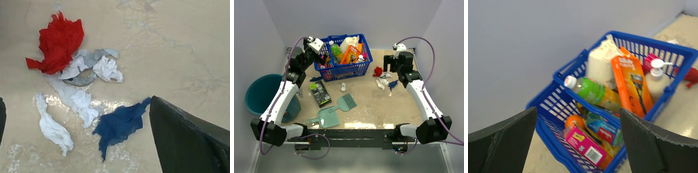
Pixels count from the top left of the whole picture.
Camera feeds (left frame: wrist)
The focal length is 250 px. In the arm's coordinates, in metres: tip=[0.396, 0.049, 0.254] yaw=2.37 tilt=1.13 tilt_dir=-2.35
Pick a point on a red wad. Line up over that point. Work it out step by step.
Red wad: at (61, 41)
Where the gripper would land: (74, 123)
Error right in the picture ≈ -0.022 m
Error up in the picture ≈ 0.121 m
Picture right, in the arm's axes = (cos(yaw), sin(yaw)) = (cos(2.37), sin(2.37)) = (-0.717, 0.697)
Picture up, in the arm's axes = (-sin(yaw), cos(yaw)) = (-0.697, -0.717)
Move = error right * picture right + error up * picture up = -0.022 * (-0.717, 0.697) + 0.121 * (-0.697, -0.717) = (-0.069, -0.102) m
Goal = tip + move = (0.396, 0.049) + (-0.069, -0.102) = (0.327, -0.053) m
Distance to move = sqrt((-0.069)^2 + (-0.102)^2) = 0.123 m
Lined up already (within 0.02 m)? 0.123 >= 0.02, so no
